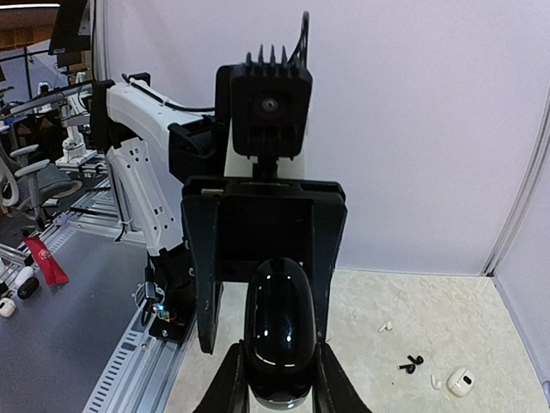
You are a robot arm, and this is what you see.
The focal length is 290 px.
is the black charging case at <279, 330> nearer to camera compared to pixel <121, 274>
yes

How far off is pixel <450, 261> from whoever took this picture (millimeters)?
683 millimeters

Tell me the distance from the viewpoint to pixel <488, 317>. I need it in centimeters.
51.2 centimeters

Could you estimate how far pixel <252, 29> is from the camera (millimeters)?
480 millimeters

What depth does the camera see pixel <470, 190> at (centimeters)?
57.9 centimeters

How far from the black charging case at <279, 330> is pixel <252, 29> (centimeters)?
54.2 centimeters

